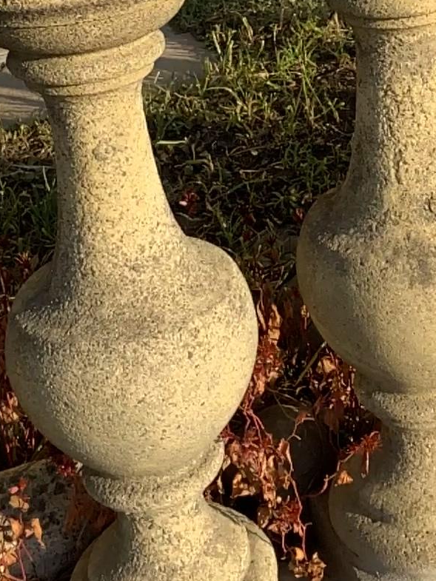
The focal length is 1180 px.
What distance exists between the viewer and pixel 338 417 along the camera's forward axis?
1251 millimetres

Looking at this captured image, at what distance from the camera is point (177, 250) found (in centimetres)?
95

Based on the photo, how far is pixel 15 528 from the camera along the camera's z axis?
1.16 meters

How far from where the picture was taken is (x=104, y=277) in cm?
91

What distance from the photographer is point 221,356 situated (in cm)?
95

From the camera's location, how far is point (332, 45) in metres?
2.11

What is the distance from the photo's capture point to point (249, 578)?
1.08 m

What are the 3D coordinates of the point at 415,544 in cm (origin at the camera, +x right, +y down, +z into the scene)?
(18, 23, 112)

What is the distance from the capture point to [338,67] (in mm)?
2019

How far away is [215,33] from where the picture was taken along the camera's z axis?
2.28m

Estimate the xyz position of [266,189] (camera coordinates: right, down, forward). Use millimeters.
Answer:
(71, -149, 1755)
